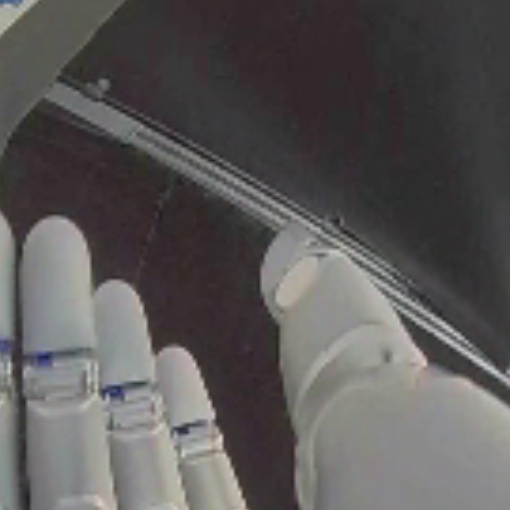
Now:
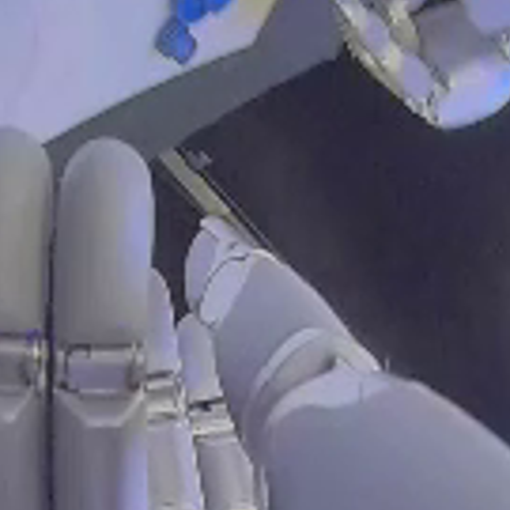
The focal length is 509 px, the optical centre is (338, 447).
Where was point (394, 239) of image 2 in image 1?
[318, 88]
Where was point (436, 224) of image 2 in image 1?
[357, 58]
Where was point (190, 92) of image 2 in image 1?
[48, 23]
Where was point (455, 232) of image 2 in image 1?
[379, 60]
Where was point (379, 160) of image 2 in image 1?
[283, 13]
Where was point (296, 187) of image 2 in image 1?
[204, 72]
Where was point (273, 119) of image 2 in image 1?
[164, 12]
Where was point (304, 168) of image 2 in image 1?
[207, 50]
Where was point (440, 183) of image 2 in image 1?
[352, 15]
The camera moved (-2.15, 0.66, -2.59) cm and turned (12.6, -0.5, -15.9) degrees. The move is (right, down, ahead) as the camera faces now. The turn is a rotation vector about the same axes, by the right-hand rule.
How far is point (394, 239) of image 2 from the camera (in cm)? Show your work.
In image 1: (318, 88)
Lens distortion: too large to triangulate
Depth: about 99.9 cm
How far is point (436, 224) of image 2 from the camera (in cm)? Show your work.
In image 1: (357, 58)
Lens distortion: too large to triangulate
Depth: about 96.3 cm
